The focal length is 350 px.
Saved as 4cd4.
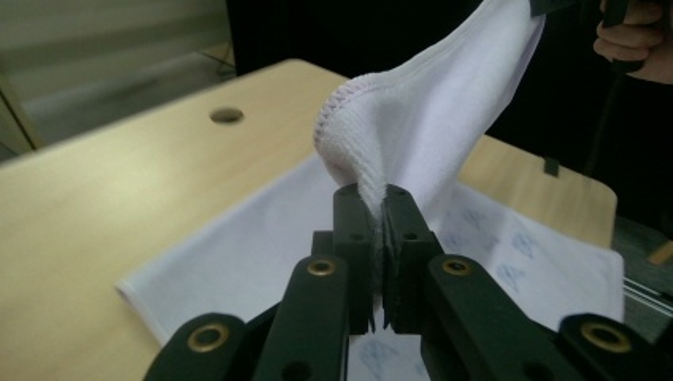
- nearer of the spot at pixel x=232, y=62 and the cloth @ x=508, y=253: cloth @ x=508, y=253
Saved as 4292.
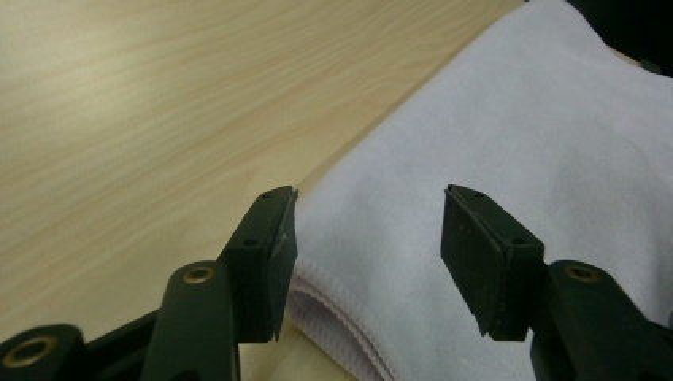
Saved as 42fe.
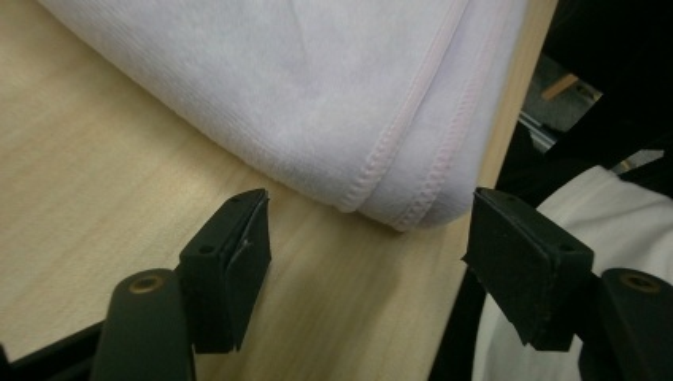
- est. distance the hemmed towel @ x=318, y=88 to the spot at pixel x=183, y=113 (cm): 5.4
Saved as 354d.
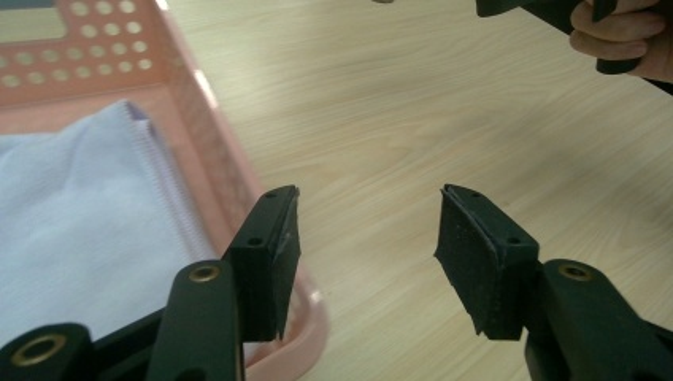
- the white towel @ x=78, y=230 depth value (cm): 19.6
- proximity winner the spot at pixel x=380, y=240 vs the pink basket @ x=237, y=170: pink basket @ x=237, y=170
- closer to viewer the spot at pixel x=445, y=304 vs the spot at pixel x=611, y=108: spot at pixel x=445, y=304
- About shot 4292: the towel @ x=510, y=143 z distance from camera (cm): 21.3
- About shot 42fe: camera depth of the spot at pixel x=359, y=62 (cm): 11.7
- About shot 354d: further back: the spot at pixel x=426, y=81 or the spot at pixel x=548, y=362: spot at pixel x=426, y=81
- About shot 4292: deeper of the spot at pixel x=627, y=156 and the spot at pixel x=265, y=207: spot at pixel x=627, y=156
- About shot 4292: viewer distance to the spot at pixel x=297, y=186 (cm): 17.4
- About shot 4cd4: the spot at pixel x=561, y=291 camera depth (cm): 34.3
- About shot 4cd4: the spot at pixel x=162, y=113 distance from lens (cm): 50.6
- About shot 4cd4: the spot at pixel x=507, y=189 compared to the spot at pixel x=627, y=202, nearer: spot at pixel x=507, y=189
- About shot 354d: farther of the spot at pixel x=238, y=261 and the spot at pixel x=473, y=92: spot at pixel x=473, y=92
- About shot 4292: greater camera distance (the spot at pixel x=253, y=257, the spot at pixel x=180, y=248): spot at pixel x=180, y=248
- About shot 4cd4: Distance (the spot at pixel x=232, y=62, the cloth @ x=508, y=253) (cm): 209.8
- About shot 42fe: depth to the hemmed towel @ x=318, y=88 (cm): 10.7
